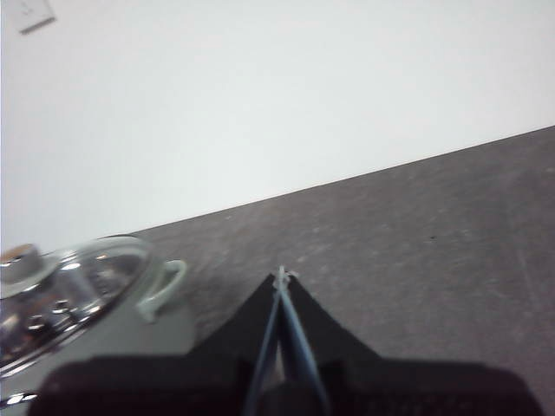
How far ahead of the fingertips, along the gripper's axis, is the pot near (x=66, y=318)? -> The forward distance from the fingertips along the gripper's pointing direction to the pot near (x=66, y=318) is 28.6 cm.
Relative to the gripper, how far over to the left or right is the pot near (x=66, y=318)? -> Seen from the wrist camera, the pot near (x=66, y=318) is offset from the fingertips by 26.1 cm left.
